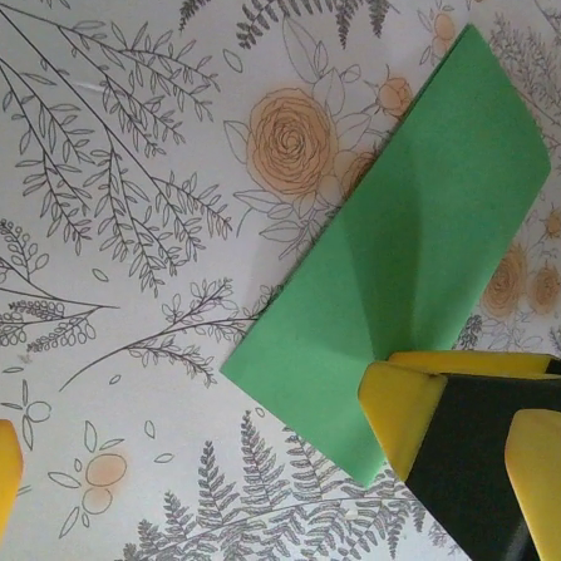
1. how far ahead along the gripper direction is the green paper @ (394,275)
120 mm
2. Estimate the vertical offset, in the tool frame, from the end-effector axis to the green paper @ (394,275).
down: 27 mm
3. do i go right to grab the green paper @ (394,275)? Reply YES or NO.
YES
